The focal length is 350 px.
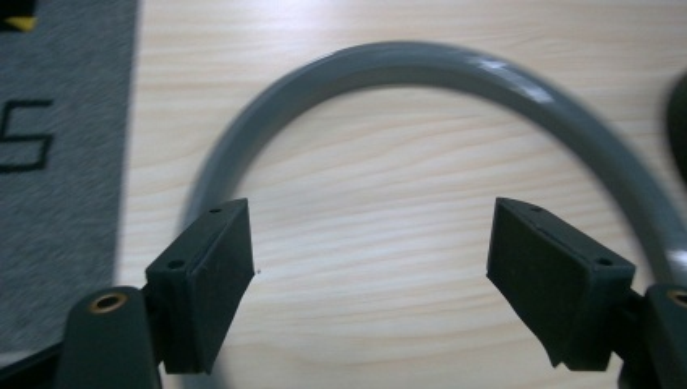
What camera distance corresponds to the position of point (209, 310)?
0.243 feet

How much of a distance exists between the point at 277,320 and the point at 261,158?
0.265 feet

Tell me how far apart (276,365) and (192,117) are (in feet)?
0.427

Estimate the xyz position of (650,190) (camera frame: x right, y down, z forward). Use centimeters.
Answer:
(18.3, -0.3, 20.7)

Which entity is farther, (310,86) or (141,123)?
(310,86)

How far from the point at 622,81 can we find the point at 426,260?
21.1 centimetres

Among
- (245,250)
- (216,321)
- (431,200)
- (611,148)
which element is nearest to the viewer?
(216,321)

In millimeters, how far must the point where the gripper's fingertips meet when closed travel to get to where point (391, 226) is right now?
68

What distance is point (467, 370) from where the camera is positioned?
6.23 inches

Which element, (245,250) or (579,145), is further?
(579,145)

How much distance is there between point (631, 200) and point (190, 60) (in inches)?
10.57

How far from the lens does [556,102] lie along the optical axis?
22.4 centimetres

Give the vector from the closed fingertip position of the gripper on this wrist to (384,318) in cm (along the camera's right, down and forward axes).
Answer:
(1.0, 4.9, 4.8)

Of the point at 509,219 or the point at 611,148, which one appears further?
the point at 611,148

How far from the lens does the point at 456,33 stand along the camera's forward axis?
24.4 centimetres

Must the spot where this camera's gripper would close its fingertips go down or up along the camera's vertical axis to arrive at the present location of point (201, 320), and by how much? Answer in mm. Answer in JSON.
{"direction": "down", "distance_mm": 18}

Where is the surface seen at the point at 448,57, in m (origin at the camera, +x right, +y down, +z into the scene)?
(0.067, -0.088, 0.225)

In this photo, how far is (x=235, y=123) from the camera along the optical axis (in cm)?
18.5

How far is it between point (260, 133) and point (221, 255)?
0.386 feet

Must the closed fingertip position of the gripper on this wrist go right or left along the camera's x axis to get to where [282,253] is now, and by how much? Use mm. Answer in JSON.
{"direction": "left", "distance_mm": 38}

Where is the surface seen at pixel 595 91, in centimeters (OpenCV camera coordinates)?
(17.6, -7.2, 24.3)

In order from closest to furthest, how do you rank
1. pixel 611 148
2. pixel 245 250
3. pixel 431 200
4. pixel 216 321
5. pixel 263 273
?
pixel 216 321 → pixel 245 250 → pixel 263 273 → pixel 431 200 → pixel 611 148

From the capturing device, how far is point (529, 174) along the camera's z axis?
0.676 feet

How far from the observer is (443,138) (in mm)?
206

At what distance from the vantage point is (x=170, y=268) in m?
0.068

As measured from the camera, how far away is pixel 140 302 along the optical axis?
0.208ft

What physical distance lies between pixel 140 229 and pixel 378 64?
0.160m
